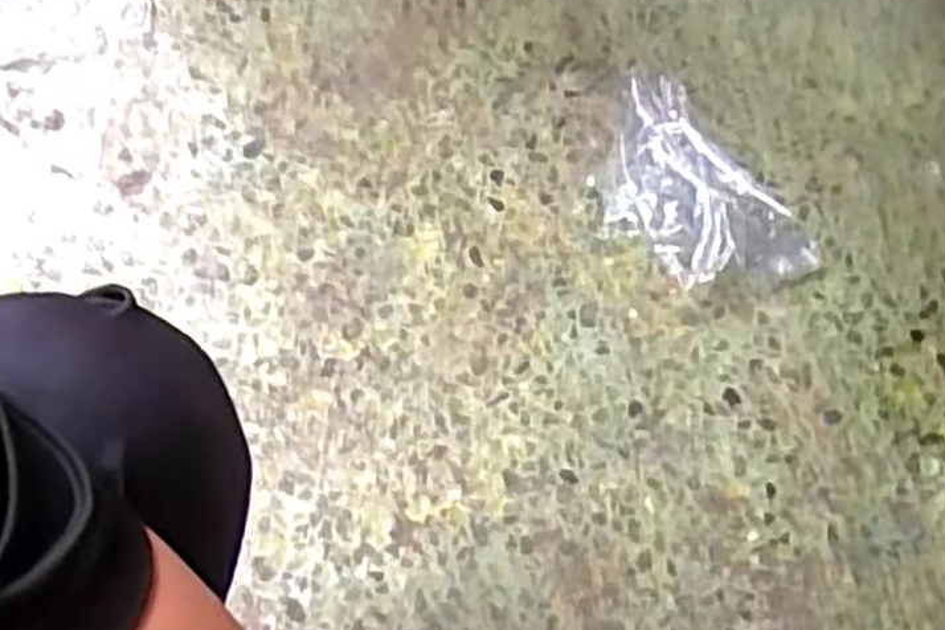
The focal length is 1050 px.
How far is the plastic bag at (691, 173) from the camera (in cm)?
92.7
